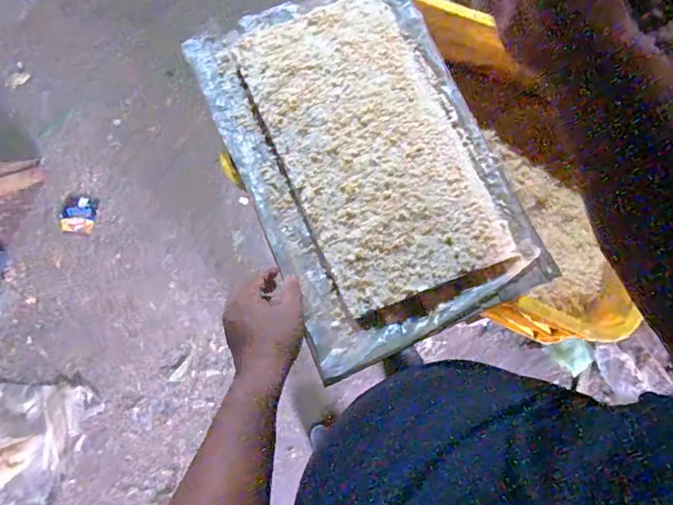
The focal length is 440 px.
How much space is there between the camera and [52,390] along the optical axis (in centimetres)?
138.7

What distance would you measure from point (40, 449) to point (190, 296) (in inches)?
22.59

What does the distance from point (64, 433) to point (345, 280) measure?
1.232 metres

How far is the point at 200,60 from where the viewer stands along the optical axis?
647 millimetres

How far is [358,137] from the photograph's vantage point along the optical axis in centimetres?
56.5

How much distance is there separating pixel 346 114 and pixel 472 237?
9.01 inches

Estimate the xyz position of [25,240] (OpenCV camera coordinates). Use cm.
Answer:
(-97.7, -4.0, 147.1)

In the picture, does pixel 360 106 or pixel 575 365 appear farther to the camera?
pixel 575 365

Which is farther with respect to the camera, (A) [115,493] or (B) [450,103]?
(A) [115,493]

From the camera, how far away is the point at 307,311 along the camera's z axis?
1.803 ft

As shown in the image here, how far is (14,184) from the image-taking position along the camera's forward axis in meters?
1.501

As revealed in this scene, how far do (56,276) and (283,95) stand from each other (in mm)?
1206

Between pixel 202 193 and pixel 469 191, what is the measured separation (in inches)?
45.42

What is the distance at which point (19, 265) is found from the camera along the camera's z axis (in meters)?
1.463

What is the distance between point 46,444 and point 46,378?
0.602 feet

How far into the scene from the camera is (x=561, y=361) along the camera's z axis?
1291mm

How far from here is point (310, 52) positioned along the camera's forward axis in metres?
0.607

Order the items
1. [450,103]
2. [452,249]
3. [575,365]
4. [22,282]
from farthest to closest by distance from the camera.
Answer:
1. [22,282]
2. [575,365]
3. [450,103]
4. [452,249]

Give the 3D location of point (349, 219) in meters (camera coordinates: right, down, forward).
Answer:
(0.018, -0.042, 0.545)

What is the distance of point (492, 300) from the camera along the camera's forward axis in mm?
552

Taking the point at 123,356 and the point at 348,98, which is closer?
the point at 348,98

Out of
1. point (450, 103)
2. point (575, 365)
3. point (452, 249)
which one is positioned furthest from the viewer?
point (575, 365)

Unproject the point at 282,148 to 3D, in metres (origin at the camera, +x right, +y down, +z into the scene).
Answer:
(-0.070, -0.138, 0.586)
